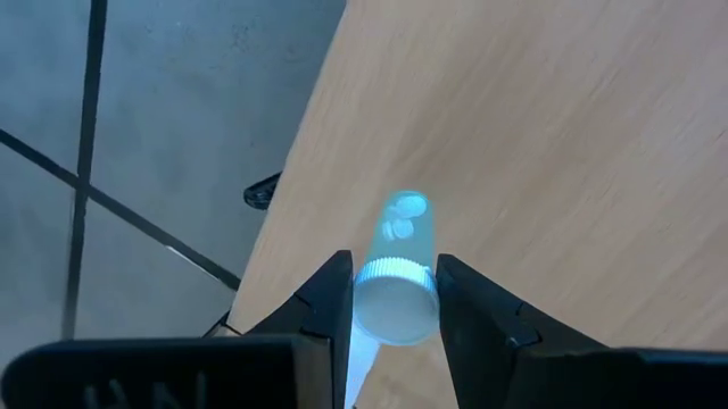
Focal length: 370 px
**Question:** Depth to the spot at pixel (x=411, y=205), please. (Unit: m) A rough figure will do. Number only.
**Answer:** 0.15

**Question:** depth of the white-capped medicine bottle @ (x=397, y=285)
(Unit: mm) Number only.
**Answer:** 92

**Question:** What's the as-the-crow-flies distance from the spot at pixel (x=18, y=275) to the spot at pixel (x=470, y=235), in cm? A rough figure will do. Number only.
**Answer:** 285

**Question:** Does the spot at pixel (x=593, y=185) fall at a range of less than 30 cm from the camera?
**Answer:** yes

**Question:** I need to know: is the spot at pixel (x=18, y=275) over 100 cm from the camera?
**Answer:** yes

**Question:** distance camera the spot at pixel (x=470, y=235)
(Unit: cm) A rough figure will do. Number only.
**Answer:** 17

